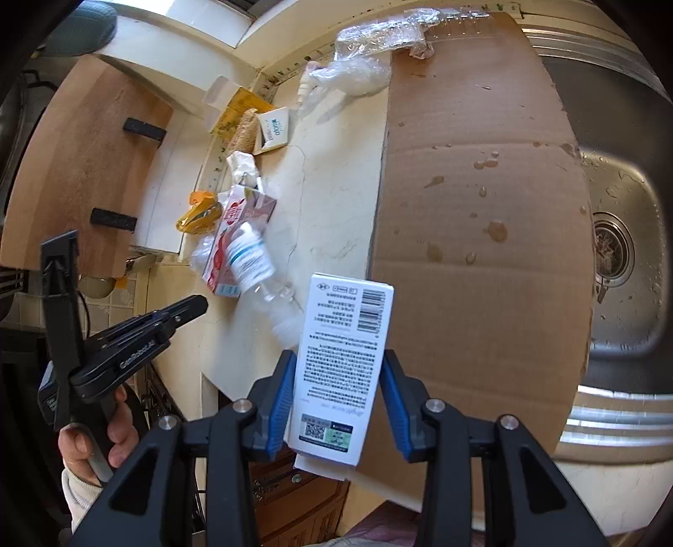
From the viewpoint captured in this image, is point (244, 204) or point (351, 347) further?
point (244, 204)

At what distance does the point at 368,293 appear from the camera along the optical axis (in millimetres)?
101

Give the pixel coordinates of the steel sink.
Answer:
(623, 252)

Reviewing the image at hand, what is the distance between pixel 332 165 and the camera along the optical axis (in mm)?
246

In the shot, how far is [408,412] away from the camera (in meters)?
0.07

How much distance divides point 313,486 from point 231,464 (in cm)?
95.8

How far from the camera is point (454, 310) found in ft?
0.51

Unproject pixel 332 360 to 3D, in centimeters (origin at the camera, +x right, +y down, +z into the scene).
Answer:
(-0.2, 2.8, 10.0)

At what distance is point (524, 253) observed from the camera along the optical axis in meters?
0.13

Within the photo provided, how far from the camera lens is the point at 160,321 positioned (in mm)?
167

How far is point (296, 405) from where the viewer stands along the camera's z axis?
0.333 ft

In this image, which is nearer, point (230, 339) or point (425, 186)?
point (425, 186)

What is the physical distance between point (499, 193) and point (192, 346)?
49.8 centimetres

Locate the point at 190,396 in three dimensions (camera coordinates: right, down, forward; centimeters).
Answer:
(-29.5, 21.4, 42.1)

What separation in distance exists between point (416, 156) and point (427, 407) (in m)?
0.18

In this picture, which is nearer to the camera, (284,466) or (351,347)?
(351,347)

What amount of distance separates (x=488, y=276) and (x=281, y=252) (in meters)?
0.21

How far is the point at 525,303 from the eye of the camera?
4.95 inches
